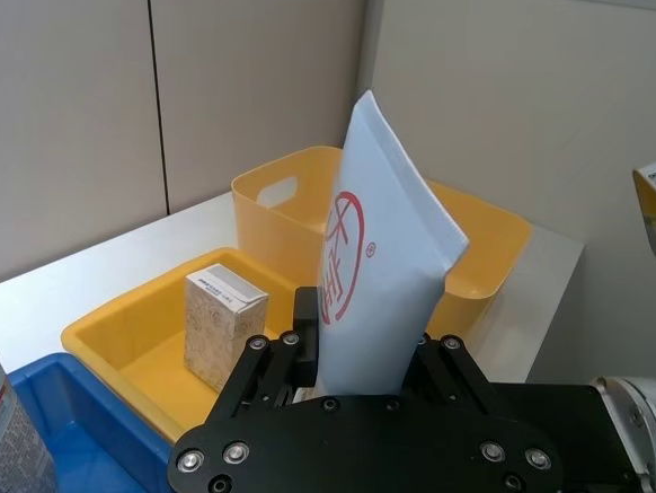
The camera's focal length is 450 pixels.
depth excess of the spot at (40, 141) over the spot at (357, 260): 28.6 cm
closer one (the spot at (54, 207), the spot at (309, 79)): the spot at (54, 207)
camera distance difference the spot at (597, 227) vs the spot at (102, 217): 11.7 cm
